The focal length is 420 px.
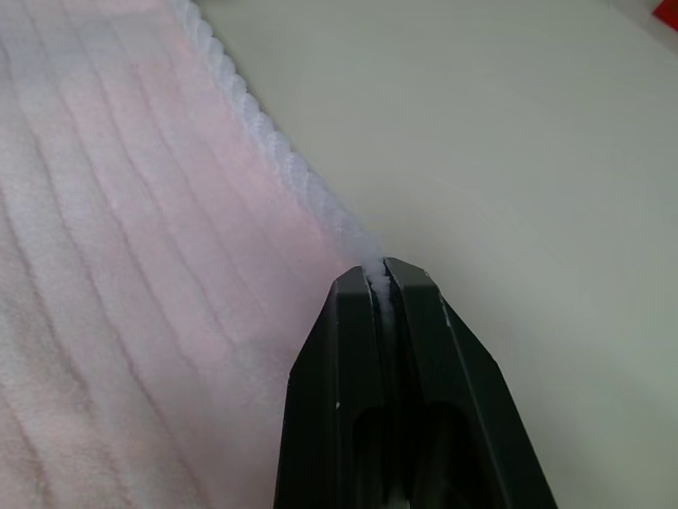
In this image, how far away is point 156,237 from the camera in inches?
4.27

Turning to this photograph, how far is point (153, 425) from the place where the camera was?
85mm

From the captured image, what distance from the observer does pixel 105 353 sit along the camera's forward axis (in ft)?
0.300

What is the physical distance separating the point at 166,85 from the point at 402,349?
119 mm

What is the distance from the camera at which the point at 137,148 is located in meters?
0.123

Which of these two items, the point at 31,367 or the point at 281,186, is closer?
the point at 31,367

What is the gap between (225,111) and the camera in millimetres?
132

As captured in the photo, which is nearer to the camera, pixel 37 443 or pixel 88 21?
pixel 37 443

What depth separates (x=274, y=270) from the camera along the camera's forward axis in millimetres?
106

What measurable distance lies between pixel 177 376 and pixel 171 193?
5.1 centimetres

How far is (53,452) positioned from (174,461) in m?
0.023

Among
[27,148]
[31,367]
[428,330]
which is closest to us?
[428,330]

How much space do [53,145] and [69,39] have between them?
0.171 ft

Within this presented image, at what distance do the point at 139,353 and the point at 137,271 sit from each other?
2.1cm

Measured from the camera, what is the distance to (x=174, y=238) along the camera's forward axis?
0.357ft

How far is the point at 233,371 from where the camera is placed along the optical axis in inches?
3.65

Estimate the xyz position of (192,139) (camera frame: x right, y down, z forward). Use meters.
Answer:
(-0.043, -0.034, 0.126)

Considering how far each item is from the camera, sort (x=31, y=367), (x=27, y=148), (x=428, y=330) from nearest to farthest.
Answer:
(x=428, y=330)
(x=31, y=367)
(x=27, y=148)

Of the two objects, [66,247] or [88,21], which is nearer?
[66,247]

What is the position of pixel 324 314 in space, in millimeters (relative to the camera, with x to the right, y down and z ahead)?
(-2, 11, 73)

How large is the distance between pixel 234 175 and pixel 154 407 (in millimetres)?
64

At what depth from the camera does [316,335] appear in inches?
2.72

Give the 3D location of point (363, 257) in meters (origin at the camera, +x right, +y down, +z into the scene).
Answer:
(0.007, 0.001, 0.104)
